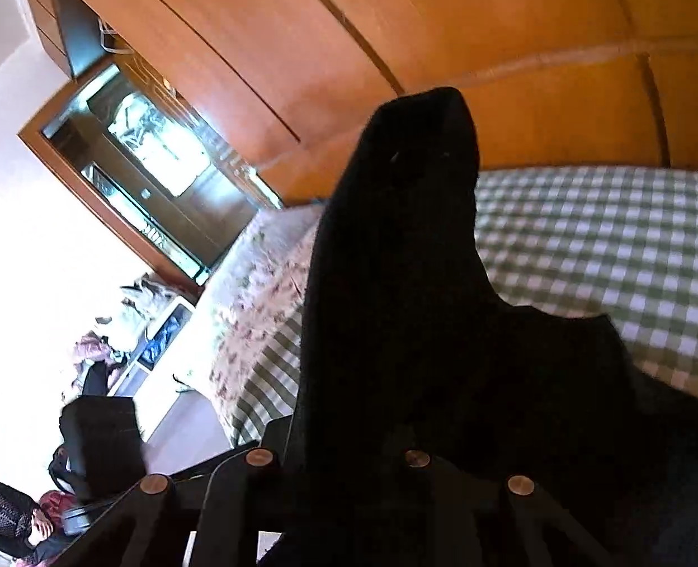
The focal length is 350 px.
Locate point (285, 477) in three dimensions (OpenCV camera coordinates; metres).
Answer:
(-0.017, 0.052, 0.080)

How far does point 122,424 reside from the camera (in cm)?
22.0

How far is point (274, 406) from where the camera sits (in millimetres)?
434

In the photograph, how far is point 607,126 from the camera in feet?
1.03

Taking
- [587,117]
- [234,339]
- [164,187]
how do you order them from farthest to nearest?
[164,187] → [234,339] → [587,117]

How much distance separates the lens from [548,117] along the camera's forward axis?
0.38 meters

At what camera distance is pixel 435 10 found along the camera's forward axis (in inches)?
13.33

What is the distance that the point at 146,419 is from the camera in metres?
1.86

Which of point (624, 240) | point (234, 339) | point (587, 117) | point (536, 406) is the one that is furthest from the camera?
point (234, 339)

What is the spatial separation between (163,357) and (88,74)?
212.1 centimetres

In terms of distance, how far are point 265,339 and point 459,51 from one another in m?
0.55

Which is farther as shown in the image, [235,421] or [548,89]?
[235,421]

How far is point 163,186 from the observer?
3199 millimetres

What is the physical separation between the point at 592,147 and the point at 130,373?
2.29 metres

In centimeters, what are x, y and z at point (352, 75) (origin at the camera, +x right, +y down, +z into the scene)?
(1.0, -37.2, 53.6)

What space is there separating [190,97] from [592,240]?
1.13 meters

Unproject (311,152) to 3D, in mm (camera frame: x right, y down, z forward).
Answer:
(-94, -336, 832)

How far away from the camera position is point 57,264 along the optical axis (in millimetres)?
1652

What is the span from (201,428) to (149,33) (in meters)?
1.81

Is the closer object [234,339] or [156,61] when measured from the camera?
[234,339]

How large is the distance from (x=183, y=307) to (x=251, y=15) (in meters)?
1.77

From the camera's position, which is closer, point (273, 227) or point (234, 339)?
point (234, 339)

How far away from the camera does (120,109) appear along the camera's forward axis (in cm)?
263.6
